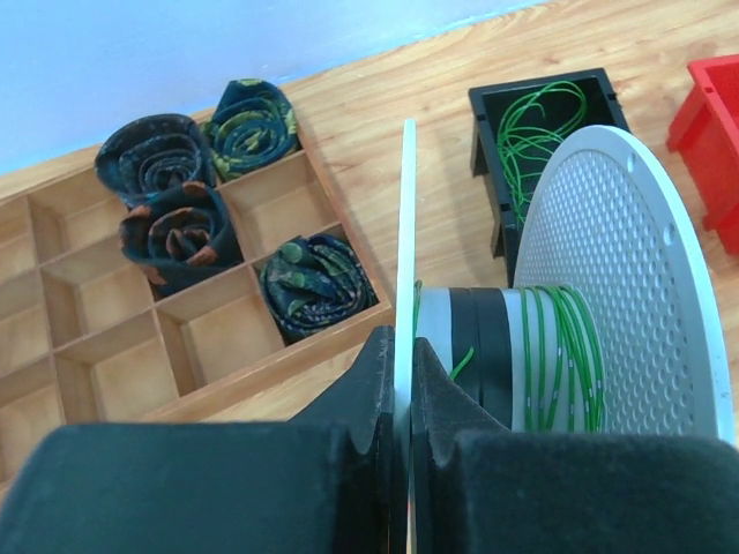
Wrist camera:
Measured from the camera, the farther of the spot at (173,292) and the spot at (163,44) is the spot at (163,44).
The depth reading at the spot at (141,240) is 42.3 centimetres.
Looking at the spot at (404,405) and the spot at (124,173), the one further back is the spot at (124,173).
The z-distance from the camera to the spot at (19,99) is 50.0 centimetres.
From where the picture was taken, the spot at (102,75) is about 50.2 centimetres away.
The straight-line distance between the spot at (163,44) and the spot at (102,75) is 6.8 centimetres.
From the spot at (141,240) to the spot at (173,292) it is 5.0 centimetres.
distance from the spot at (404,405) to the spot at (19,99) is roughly 56.6 centimetres
